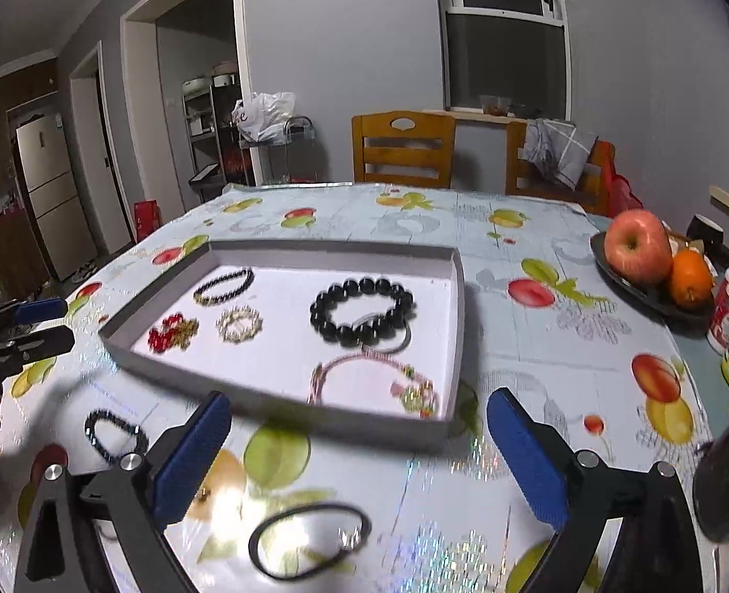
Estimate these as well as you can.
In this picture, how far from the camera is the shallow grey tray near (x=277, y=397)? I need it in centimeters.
Close to 16.2 cm.

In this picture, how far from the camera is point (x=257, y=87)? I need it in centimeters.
Close to 125.6 cm.

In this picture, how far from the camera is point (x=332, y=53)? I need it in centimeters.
Close to 107.6 cm.

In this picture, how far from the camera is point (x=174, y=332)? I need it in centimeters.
Close to 25.7 cm.

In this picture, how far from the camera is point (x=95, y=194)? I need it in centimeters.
Close to 225.6 cm.

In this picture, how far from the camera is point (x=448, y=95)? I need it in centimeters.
Close to 109.2 cm.

